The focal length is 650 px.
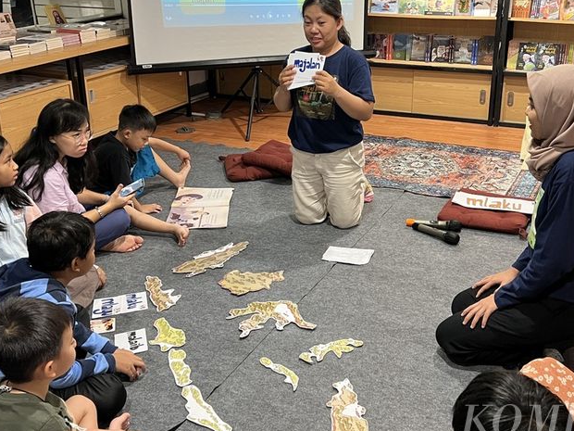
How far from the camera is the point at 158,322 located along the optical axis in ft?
8.57

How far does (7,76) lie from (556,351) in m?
3.77

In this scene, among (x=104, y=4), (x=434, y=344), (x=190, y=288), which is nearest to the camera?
(x=434, y=344)

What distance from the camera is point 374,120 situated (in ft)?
17.9

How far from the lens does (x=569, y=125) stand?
200 cm

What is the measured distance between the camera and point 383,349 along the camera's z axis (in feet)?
7.90

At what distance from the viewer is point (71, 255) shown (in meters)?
2.01

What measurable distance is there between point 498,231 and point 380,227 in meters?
0.60

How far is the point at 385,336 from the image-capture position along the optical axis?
248cm

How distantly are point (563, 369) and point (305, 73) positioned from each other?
1.81 m

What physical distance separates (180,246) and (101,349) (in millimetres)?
1164

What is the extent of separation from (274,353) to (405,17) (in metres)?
3.86

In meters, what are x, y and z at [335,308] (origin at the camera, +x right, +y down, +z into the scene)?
(0.20, 0.38, 2.68)

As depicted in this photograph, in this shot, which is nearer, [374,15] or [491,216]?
[491,216]

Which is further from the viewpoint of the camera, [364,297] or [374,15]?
[374,15]

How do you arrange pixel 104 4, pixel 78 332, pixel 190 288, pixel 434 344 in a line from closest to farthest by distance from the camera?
pixel 78 332 < pixel 434 344 < pixel 190 288 < pixel 104 4

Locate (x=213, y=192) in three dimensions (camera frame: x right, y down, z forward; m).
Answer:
(-0.44, -0.14, 3.90)

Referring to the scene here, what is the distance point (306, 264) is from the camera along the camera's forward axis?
3.04 metres

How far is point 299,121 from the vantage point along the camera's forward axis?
3.38 metres

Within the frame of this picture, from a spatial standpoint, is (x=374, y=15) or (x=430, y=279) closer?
(x=430, y=279)

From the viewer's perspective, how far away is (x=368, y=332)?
2.51m

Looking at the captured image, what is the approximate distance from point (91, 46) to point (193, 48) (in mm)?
693

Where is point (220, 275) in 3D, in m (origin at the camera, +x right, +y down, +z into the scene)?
(-0.30, 0.27, 2.96)
